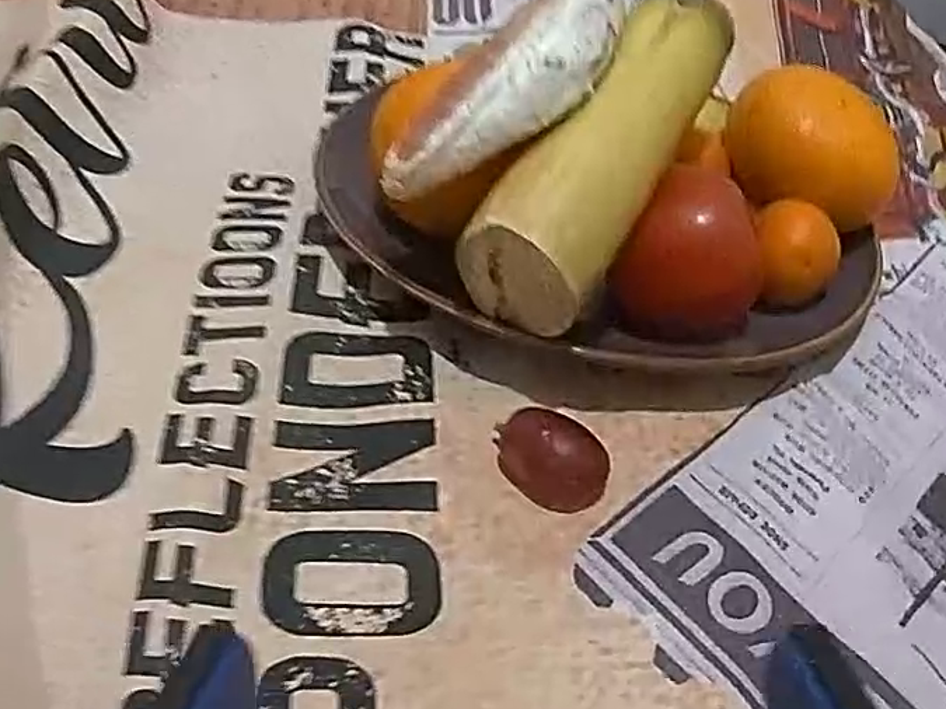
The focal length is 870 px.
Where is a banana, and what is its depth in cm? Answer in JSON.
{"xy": [540, 247], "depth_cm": 19.1}
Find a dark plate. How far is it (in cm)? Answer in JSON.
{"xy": [781, 336], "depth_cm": 24.2}
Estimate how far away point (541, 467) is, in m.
0.20
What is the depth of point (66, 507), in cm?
19.0
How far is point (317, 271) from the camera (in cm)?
25.1
